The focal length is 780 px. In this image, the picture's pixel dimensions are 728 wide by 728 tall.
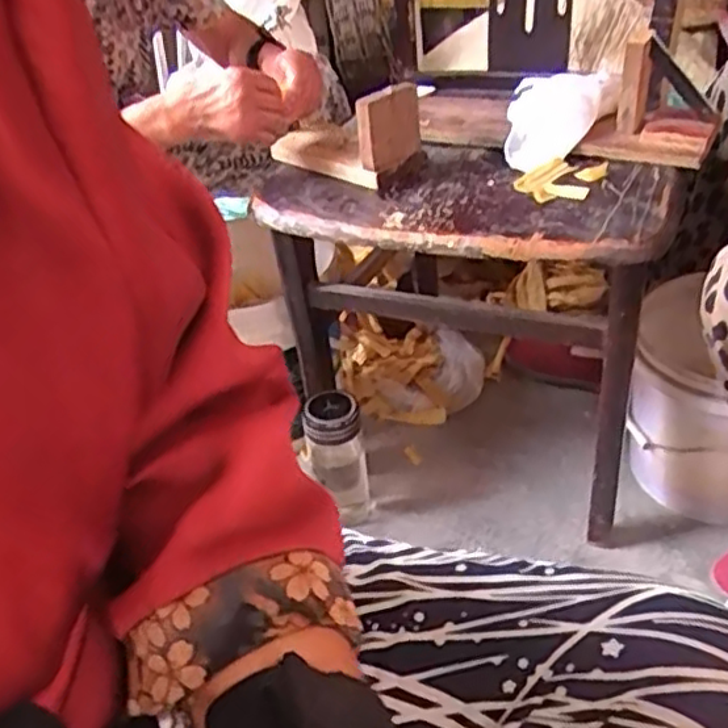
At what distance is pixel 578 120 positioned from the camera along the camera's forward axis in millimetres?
794

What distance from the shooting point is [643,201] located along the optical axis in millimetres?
712

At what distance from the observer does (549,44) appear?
956 mm

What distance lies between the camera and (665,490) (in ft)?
3.11

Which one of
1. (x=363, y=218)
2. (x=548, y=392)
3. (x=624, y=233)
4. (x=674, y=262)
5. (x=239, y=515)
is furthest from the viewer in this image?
(x=548, y=392)

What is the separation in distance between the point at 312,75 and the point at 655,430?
568 mm

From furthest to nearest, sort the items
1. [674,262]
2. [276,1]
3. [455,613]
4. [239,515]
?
[276,1] → [674,262] → [455,613] → [239,515]

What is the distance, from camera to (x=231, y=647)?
23.5cm

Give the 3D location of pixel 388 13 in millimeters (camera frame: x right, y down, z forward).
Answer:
(49, -701, 1561)

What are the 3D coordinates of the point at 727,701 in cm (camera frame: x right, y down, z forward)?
(13.3, 12.3, 28.5)

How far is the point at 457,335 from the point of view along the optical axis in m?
1.24

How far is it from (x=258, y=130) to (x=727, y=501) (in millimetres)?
668

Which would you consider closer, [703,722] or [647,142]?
[703,722]

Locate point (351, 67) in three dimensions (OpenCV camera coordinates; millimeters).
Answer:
(-26, -627, 1651)

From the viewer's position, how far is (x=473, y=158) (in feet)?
2.72

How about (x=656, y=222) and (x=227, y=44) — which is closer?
(x=656, y=222)

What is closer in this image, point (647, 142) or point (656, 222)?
point (656, 222)

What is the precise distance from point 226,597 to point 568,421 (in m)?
0.92

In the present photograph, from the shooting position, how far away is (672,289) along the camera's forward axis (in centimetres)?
100.1

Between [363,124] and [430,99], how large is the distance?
0.685ft

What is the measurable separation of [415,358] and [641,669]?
0.93 meters

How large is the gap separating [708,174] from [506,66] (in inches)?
11.28

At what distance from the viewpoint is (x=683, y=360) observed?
102.2 cm
